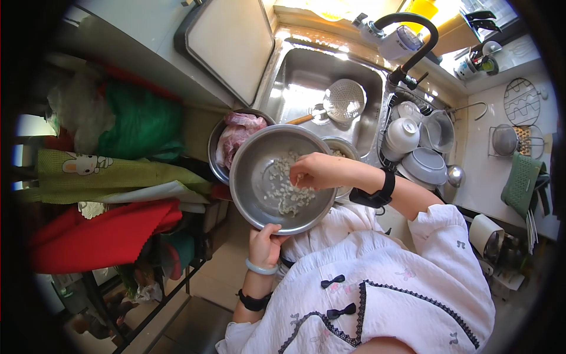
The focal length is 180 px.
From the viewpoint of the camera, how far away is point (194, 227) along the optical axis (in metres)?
0.842

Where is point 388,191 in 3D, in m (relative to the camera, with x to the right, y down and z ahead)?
(0.168, 0.030, 0.276)

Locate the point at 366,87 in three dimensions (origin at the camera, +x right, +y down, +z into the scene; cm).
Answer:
(29.5, -33.4, 59.3)

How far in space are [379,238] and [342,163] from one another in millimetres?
164

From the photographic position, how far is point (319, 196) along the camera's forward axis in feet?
1.401

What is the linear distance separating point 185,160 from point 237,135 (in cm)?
28.0

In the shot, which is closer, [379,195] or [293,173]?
[379,195]

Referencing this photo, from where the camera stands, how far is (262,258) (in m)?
0.315

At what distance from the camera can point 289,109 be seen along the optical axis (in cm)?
72.7

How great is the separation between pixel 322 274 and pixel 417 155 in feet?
1.580

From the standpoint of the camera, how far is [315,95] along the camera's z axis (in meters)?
0.717

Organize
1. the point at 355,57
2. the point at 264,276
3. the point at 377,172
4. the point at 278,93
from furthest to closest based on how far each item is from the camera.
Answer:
the point at 278,93 > the point at 355,57 > the point at 264,276 > the point at 377,172

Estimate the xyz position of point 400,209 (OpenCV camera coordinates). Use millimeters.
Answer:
(204, 64, 282)

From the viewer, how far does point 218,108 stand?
528 millimetres

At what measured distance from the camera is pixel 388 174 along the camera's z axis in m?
0.280

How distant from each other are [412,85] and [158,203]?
33.87 inches

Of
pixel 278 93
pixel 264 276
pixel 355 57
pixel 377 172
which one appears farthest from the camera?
pixel 278 93

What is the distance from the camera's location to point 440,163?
436mm

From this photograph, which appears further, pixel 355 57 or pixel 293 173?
pixel 355 57

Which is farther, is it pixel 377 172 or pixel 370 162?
pixel 370 162

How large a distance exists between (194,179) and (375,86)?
27.60 inches

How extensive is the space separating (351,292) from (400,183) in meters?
0.196

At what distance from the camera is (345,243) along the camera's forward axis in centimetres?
31.9
